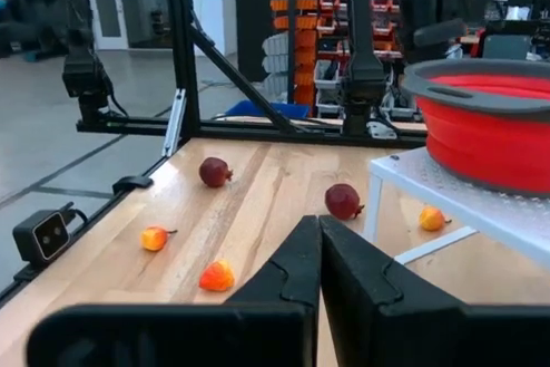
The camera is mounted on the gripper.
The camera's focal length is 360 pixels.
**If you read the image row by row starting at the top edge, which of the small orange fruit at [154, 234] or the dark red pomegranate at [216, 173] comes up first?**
the dark red pomegranate

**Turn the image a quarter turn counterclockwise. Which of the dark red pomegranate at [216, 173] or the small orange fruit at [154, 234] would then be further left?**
the dark red pomegranate

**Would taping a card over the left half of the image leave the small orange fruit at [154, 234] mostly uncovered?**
no

